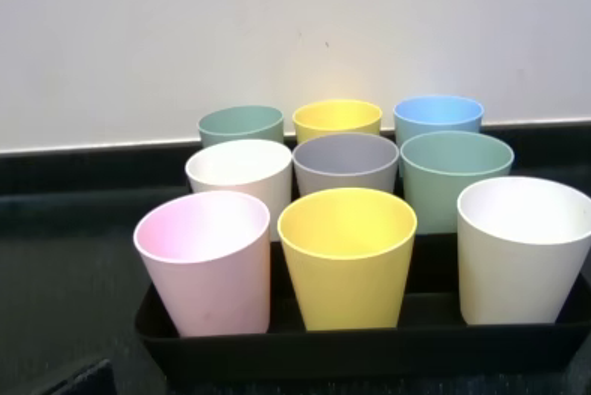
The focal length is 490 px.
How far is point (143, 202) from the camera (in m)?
0.51
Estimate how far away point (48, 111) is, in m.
0.51
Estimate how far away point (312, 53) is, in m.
0.46
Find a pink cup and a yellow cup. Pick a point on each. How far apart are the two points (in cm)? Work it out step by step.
Pink cup: at (203, 233), depth ≈ 31.3 cm
Yellow cup: at (347, 227), depth ≈ 30.3 cm
Difference across the image ≈ 9.2 cm
Depth difference = 31.3 - 30.3 = 1.0 cm
Distance = √(difference across the image² + depth difference²) = √(9.2² + 1.0²) = 9.3 cm
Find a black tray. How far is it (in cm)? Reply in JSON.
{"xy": [432, 347], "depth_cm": 27.2}
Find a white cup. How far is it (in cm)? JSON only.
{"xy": [530, 220], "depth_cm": 30.1}
